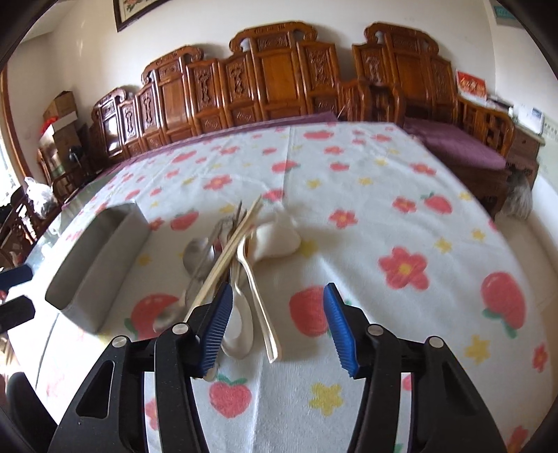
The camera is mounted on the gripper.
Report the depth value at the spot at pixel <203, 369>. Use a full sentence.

Relative to the camera, the spot at pixel <203, 369> sits at a depth of 6.2 cm.

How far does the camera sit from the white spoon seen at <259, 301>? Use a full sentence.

From where the picture was taken, the white spoon seen at <259, 301> is about 17.4 cm away.

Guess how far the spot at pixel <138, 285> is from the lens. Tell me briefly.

The spot at pixel <138, 285> sits 22.6 cm from the camera.

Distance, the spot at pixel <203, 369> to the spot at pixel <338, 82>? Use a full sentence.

Between the spot at pixel <203, 369> and the spot at pixel <338, 82>, the distance is 130.9 cm.

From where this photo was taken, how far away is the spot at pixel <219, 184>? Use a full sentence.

The distance between the lens and the spot at pixel <219, 184> is 37.2 cm.

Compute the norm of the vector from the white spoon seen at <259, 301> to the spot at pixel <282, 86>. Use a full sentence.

A string stretched from the white spoon seen at <259, 301> to the spot at pixel <282, 86> would measure 123.4 cm.

